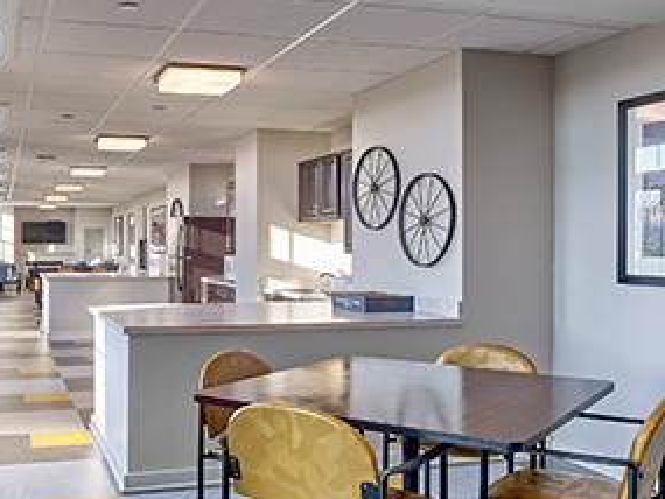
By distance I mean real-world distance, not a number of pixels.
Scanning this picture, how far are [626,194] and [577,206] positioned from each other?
45cm

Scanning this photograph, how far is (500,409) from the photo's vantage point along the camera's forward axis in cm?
287

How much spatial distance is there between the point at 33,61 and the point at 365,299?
2.51 metres

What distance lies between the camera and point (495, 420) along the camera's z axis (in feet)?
8.74

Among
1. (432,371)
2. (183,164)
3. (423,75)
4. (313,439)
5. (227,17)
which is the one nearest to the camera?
(313,439)

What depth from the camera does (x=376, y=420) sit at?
264 centimetres

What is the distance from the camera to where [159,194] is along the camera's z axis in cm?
1708

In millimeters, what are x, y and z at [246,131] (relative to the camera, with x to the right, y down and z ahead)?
(-825, -1119, 8843)

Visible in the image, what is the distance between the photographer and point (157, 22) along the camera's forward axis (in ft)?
15.6

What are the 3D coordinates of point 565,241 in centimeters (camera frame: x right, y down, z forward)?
(140, -4, 536)

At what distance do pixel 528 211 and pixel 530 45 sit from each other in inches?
37.3

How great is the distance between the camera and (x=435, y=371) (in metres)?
3.78

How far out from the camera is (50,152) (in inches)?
425

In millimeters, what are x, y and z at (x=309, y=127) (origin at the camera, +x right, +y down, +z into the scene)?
(-208, -1114, 8447)

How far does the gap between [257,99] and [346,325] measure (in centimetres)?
257

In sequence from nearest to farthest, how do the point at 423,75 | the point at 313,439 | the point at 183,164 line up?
the point at 313,439, the point at 423,75, the point at 183,164

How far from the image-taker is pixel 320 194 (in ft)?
26.6

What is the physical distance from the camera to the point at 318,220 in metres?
8.36

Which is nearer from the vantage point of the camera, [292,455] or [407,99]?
[292,455]

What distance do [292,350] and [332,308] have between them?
0.78m

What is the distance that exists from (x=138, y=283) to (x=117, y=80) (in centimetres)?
572

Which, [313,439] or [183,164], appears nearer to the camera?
[313,439]

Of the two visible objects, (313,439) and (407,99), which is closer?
(313,439)
